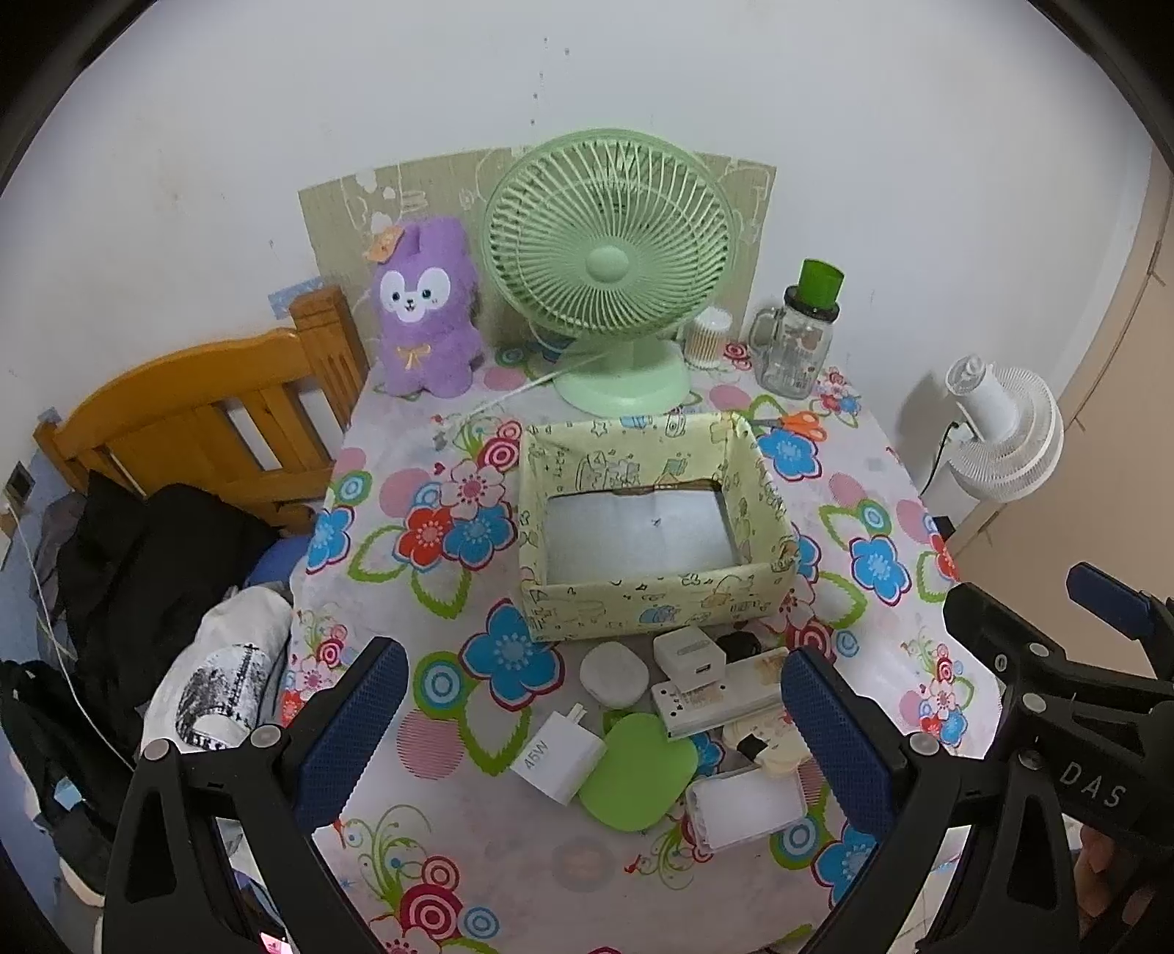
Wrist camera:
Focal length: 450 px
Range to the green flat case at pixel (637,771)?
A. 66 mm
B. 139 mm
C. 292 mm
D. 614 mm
C
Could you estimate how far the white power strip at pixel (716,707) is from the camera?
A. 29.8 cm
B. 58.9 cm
A
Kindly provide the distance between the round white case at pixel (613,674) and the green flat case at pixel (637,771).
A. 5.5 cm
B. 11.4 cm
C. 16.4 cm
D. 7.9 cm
D
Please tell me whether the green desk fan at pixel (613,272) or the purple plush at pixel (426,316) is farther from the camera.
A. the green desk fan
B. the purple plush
B
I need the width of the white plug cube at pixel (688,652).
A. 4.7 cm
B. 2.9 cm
A
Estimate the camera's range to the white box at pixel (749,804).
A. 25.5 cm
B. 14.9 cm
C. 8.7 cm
A
